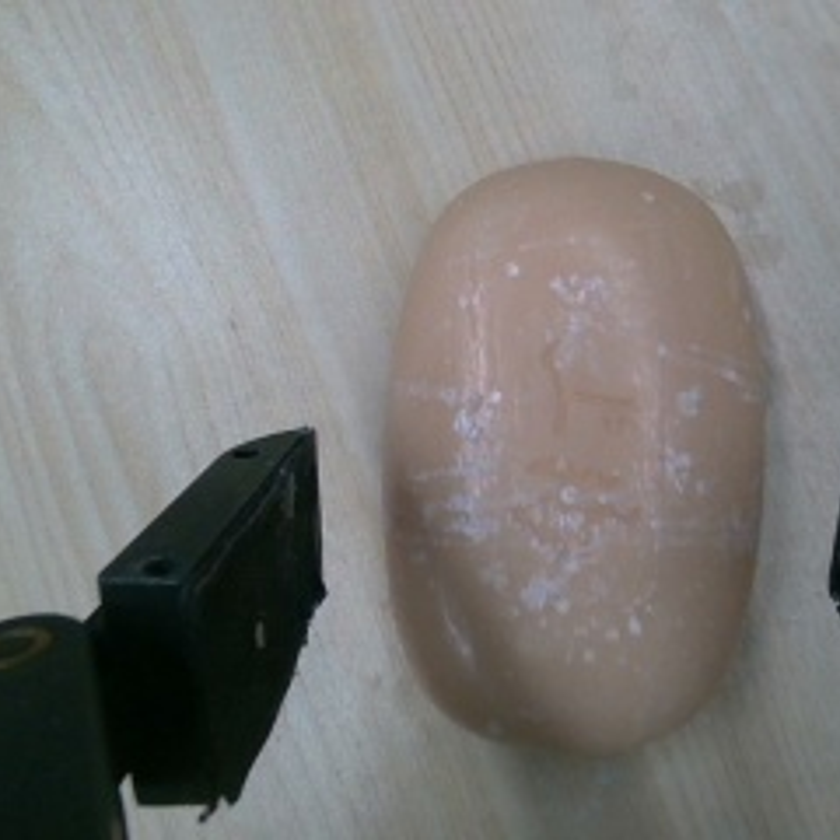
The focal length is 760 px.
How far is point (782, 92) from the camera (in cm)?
13.6
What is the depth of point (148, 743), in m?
0.067
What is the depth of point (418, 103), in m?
0.139
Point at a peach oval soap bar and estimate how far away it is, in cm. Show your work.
Location: (572, 418)
Endpoints: (557, 746), (589, 162)
Size in the image = sqrt((589 - 557)**2 + (746 - 162)**2) = 585 px
Real size ~ 8.8 cm
Distance from the camera = focal length * real size / size in the image = 760 * 8.8 / 585 = 11.4 cm
